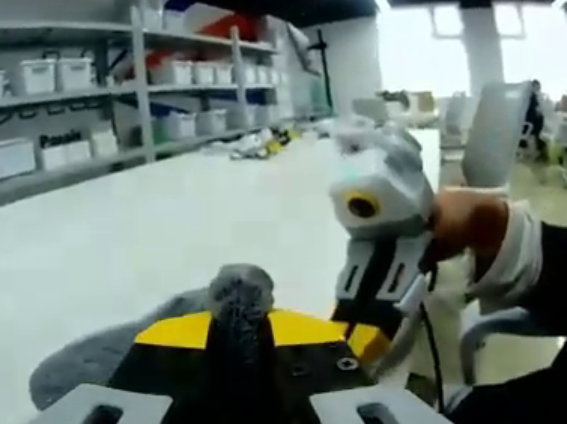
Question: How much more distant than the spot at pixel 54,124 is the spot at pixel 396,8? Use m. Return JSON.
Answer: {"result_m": 2.45}

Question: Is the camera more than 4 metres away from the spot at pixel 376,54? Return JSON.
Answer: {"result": true}

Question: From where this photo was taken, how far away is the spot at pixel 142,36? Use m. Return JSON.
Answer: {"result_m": 2.34}

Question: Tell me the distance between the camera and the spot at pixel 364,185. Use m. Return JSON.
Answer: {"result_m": 0.24}

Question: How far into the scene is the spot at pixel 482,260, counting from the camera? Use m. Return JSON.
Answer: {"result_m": 0.29}

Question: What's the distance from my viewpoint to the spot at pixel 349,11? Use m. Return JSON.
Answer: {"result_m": 5.16}

